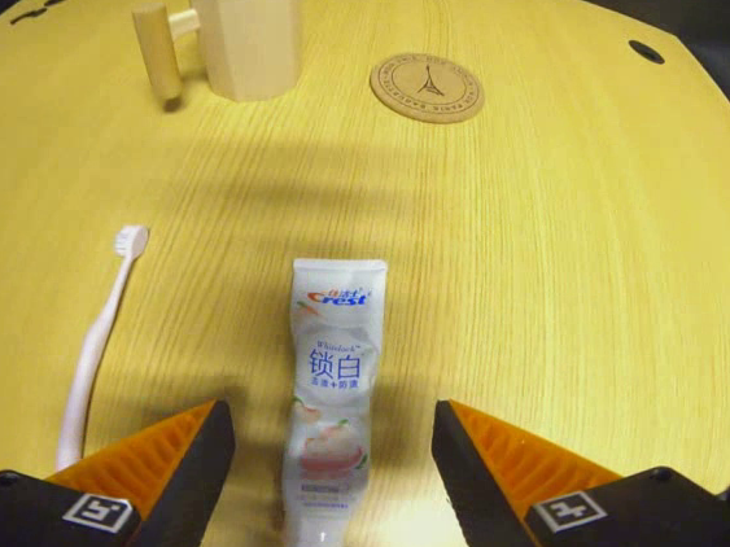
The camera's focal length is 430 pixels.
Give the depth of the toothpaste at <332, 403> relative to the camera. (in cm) around 17 cm
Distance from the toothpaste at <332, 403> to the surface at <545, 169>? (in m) around 0.22 m
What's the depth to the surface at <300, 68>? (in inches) around 11 in
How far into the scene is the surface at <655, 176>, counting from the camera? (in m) around 0.27 m
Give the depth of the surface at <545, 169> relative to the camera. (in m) around 0.26 m
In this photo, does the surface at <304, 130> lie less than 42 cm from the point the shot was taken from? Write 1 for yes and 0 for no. 1
